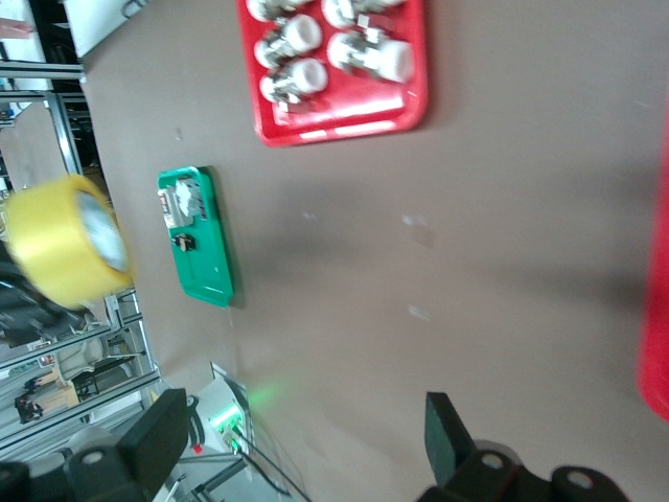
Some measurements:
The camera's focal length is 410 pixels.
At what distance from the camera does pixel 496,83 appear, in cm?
40.3

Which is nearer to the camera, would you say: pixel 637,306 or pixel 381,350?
pixel 637,306

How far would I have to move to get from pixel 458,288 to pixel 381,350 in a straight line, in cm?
19.0

